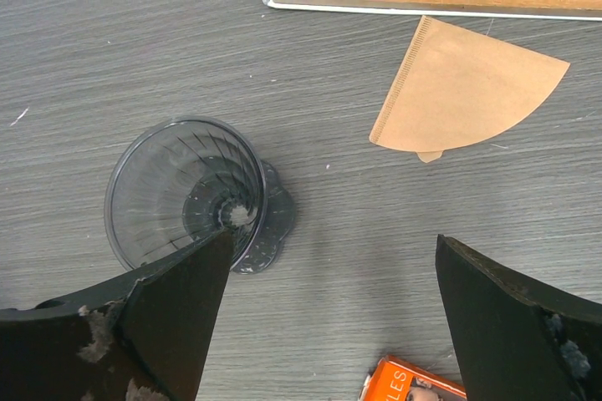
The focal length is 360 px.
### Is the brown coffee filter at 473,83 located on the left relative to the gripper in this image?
No.

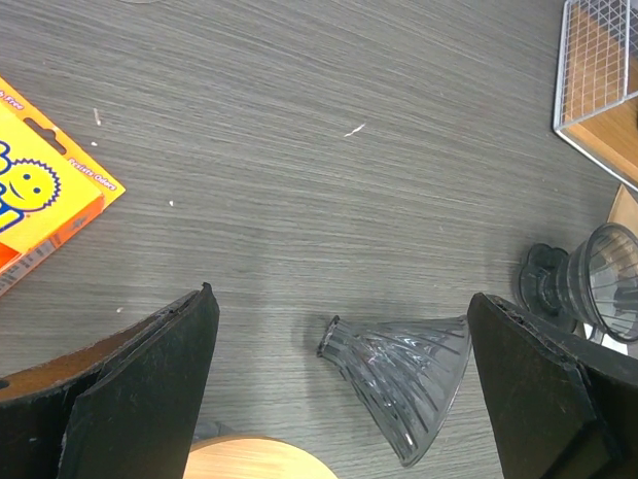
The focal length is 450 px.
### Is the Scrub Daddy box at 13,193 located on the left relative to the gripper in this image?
Yes.

